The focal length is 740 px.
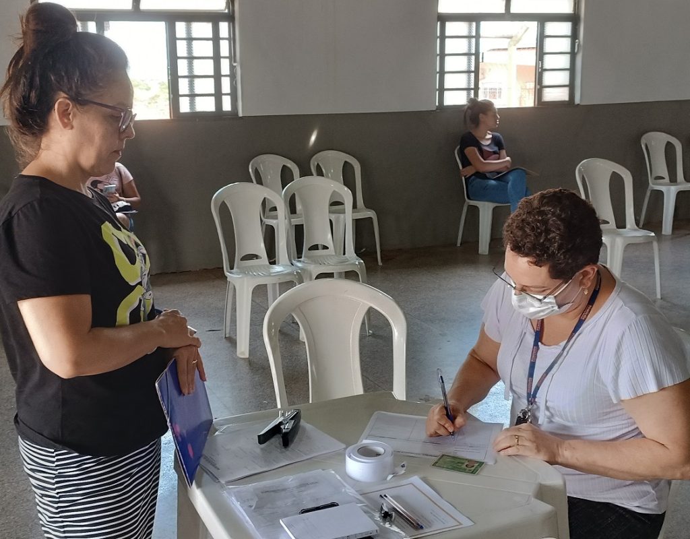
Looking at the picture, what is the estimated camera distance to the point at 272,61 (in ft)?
20.0

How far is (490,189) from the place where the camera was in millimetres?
6586

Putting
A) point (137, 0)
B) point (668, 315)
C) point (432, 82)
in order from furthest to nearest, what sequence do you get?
point (432, 82) > point (137, 0) > point (668, 315)

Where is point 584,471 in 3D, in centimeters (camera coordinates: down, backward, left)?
(45, -163, -53)

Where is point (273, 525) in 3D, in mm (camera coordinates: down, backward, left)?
(450, -1304, 126)

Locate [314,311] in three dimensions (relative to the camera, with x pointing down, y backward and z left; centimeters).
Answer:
(14, -241, 10)

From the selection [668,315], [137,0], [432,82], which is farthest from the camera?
[432,82]

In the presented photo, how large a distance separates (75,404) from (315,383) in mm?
1105

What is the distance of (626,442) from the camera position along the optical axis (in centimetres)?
160

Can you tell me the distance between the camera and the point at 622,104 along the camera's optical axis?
7543 mm

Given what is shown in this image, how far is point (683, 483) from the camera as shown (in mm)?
2771

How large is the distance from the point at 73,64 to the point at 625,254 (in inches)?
236

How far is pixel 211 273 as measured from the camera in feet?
19.9

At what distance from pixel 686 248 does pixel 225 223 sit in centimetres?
410

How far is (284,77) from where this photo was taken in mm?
6168

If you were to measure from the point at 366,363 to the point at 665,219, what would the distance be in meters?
4.59

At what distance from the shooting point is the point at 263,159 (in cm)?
618

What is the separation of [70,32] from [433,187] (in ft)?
18.9

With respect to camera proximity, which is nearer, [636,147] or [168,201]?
[168,201]

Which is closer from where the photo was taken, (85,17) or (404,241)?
(85,17)

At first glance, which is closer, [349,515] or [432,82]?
[349,515]

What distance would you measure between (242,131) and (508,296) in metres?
4.60

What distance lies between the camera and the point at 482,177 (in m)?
6.62
